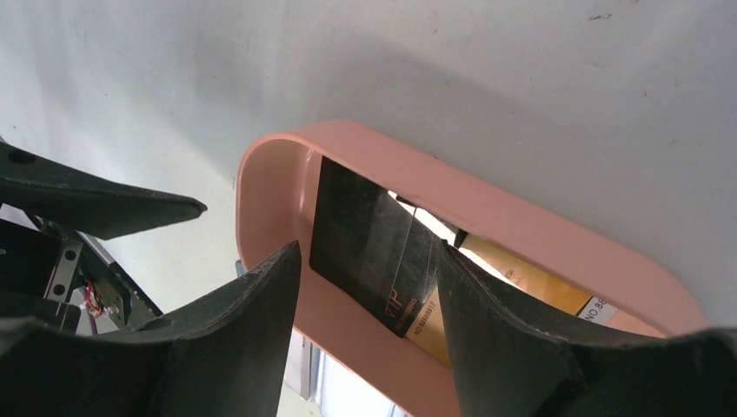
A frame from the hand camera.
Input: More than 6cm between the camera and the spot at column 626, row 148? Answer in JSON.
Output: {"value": true}
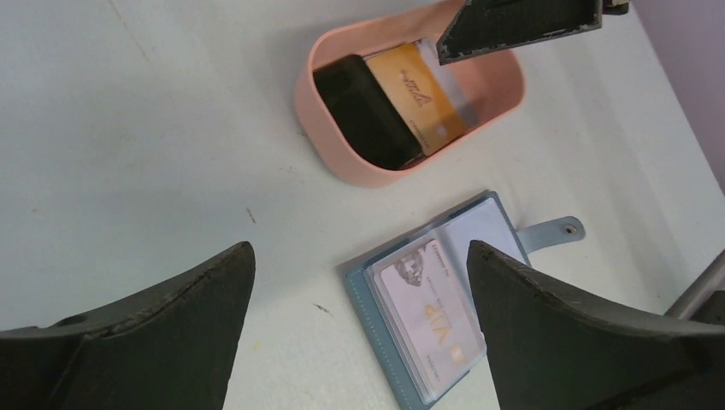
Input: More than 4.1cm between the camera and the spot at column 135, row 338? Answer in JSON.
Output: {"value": true}
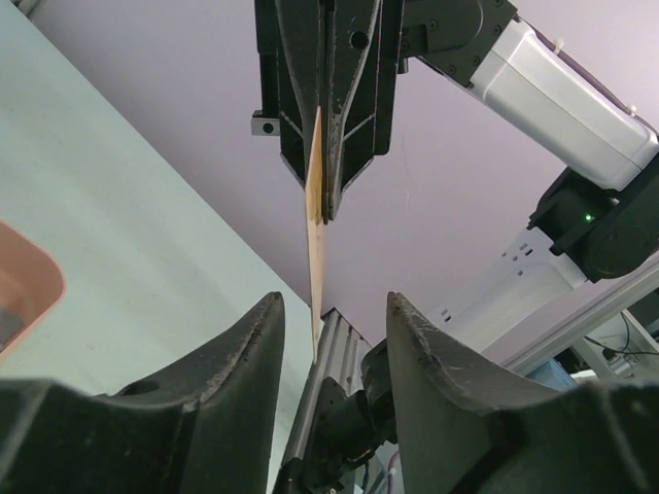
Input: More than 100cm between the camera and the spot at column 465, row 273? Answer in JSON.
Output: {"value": false}
